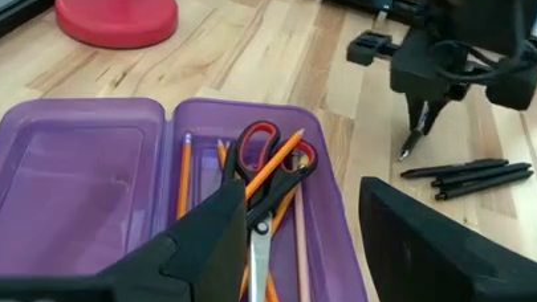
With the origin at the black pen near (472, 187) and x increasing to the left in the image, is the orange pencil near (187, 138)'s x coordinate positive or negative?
Positive.
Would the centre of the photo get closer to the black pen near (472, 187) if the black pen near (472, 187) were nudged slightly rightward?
No.
